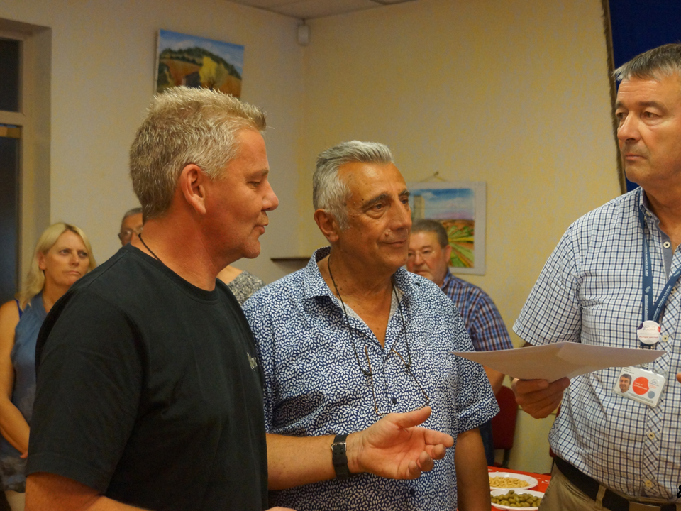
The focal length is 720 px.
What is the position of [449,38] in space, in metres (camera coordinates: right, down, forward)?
(0.75, -1.50, 4.94)

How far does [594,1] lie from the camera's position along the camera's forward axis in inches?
167

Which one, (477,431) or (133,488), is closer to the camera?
(133,488)

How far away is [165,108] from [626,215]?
1.20 meters

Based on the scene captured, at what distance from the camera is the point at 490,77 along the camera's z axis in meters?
4.76

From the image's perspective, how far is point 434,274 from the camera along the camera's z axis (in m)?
4.26

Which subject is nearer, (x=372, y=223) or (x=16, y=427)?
(x=372, y=223)

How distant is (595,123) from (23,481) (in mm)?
3652

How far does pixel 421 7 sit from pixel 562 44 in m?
1.13

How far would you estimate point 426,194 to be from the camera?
5.09 m

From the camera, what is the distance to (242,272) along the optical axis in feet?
11.6

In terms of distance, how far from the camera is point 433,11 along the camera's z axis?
5005 millimetres

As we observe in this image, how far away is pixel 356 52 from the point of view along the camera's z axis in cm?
544

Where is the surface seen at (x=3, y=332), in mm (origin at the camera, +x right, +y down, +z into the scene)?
(-1656, 379, 3663)

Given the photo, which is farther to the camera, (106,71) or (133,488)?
(106,71)

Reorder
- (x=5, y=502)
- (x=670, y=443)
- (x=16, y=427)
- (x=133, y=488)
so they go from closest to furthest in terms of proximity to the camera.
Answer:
(x=133, y=488) → (x=670, y=443) → (x=16, y=427) → (x=5, y=502)

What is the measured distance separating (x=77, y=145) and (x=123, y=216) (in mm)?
513

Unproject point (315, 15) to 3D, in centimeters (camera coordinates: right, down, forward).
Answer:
(-19, -186, 560)

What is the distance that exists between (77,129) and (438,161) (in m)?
2.36

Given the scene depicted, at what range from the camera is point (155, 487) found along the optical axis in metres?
1.20

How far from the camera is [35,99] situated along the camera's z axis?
454 centimetres

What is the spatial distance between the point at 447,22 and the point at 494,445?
2827mm

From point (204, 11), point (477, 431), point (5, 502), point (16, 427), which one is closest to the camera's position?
point (477, 431)
